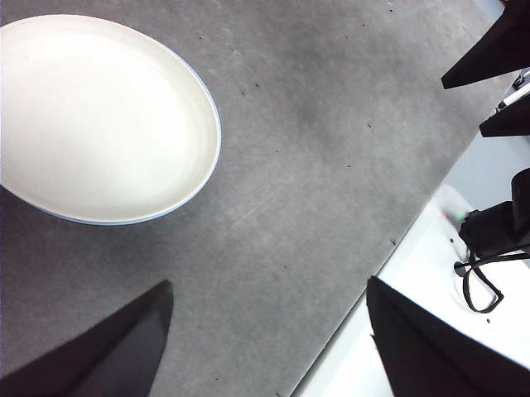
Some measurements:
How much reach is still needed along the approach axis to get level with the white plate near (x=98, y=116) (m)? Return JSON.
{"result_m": 0.24}
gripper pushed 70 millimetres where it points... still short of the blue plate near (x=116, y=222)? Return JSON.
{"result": true}
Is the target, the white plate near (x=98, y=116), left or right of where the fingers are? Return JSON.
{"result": "left"}
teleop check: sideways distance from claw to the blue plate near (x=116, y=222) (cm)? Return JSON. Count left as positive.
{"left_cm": 12}
